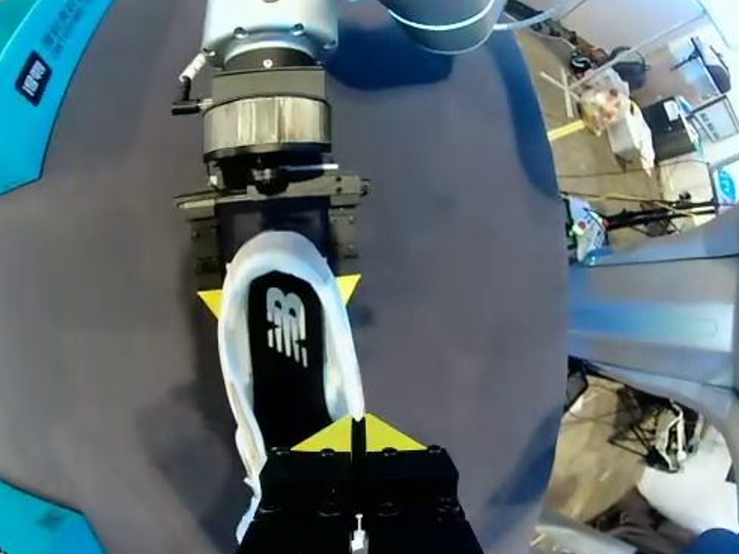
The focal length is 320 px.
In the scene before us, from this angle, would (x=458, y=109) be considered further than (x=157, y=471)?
Yes

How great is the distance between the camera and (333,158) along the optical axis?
0.931 ft

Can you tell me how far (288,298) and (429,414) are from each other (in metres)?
0.185

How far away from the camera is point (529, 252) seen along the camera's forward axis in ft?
1.101

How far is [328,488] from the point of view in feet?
0.224

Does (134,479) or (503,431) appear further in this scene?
(503,431)

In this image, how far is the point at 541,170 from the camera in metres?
0.350

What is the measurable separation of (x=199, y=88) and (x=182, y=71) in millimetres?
39

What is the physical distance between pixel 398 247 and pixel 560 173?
1495 millimetres

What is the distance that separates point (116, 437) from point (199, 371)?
13.2 centimetres

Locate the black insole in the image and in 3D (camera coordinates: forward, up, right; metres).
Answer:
(283,378), at (0.228, -0.077, -0.065)

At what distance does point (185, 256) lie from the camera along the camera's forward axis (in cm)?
24.7

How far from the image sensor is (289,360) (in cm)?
22.9

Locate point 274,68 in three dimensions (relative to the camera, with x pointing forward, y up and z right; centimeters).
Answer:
(13.2, 10.7, -4.7)

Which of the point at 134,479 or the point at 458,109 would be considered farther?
the point at 458,109

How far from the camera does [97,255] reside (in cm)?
22.2

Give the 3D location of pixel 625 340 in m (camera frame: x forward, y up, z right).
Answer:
(0.482, -0.120, 0.521)

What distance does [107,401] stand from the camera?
0.215 m
